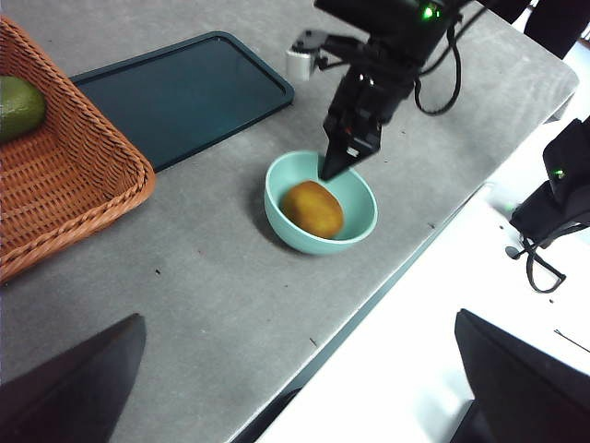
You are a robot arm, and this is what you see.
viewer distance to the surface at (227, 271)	0.408 m
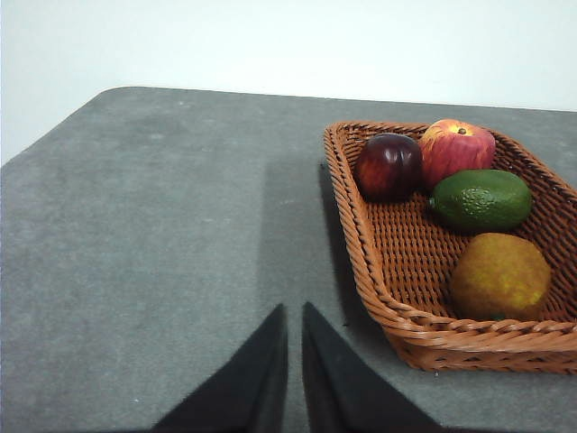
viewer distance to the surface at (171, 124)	0.561 m
